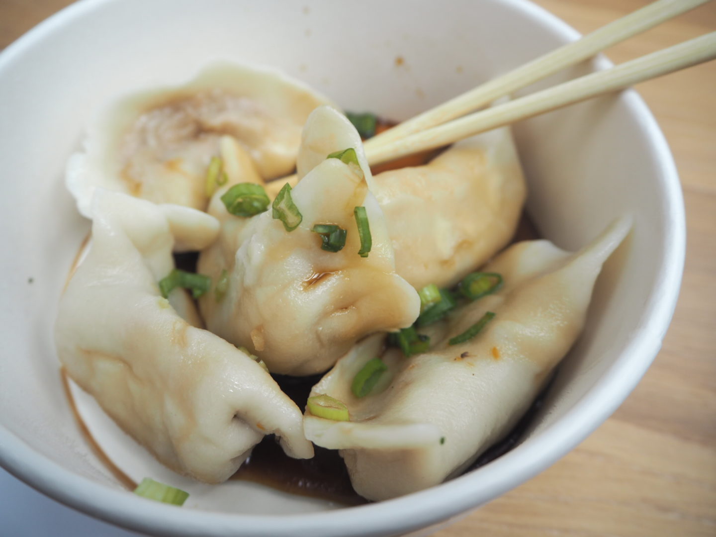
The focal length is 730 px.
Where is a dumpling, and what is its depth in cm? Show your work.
Pixel: (461, 374)
Edge pixels: (349, 468), (627, 230)
Apparent span = sqrt((627 - 349)^2 + (468 - 230)^2) = 366 px
Actual span ≈ 7.3 cm
Depth = focal length * actual span / apparent span = 730 * 7.3 / 366 = 14.6 cm
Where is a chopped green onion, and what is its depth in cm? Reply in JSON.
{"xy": [161, 492], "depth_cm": 13.5}
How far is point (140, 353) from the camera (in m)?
0.145
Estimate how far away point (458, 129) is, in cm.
17.0
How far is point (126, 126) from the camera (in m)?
0.193
